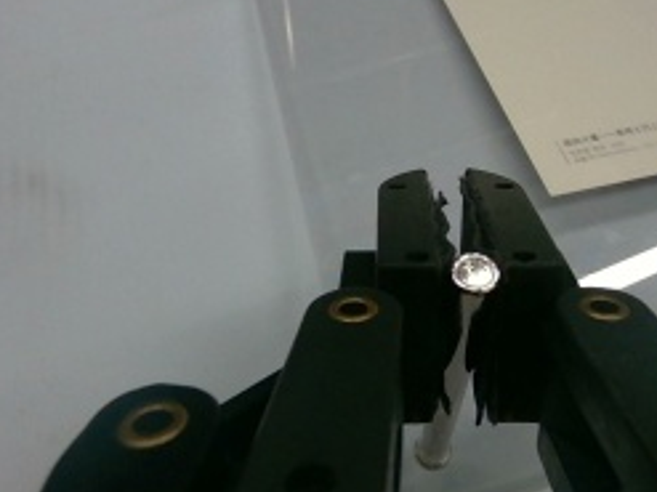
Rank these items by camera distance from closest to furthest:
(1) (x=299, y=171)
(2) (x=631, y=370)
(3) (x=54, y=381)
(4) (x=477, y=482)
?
1. (2) (x=631, y=370)
2. (4) (x=477, y=482)
3. (3) (x=54, y=381)
4. (1) (x=299, y=171)

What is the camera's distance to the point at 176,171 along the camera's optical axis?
182 mm

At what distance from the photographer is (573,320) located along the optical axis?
71 millimetres

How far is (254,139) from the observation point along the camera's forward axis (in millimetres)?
187

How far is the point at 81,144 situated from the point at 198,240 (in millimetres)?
56

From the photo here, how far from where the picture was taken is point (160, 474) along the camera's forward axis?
55 millimetres

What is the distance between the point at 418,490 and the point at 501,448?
2.0 cm

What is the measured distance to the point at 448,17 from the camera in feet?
0.698

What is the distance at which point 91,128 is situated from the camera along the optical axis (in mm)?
195

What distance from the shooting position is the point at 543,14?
20.9cm

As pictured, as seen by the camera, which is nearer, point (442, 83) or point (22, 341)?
point (22, 341)

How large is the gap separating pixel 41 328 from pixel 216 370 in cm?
4.8

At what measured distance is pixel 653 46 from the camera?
195 millimetres

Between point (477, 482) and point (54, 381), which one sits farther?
point (54, 381)

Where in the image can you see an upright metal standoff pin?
[474, 275]

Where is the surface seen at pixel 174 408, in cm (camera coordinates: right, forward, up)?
(-1.6, 6.3, -1.7)

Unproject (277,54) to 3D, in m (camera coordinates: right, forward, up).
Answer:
(-0.017, 0.208, 0.068)

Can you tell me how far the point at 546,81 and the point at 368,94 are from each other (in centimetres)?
6.2
